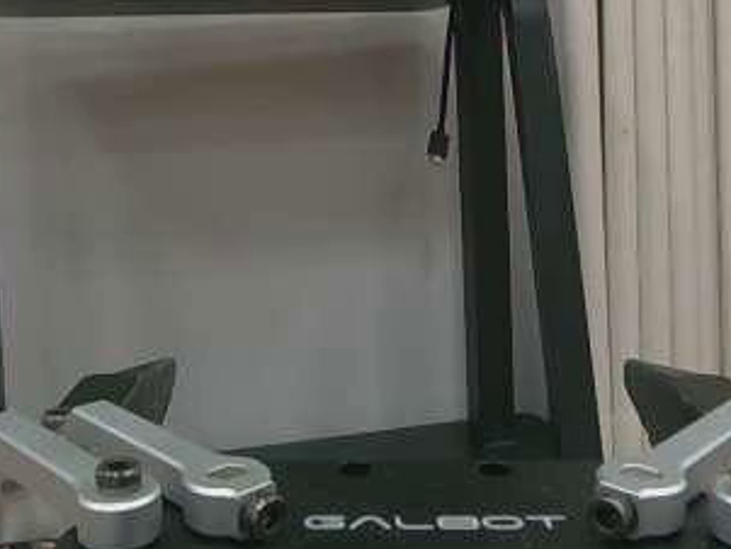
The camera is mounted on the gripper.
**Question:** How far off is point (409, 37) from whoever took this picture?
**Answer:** approx. 41.9 in

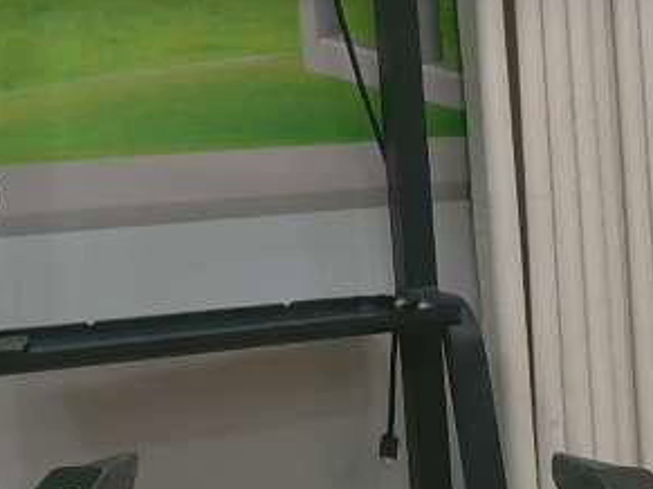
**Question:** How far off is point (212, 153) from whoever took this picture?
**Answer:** approx. 42.4 in

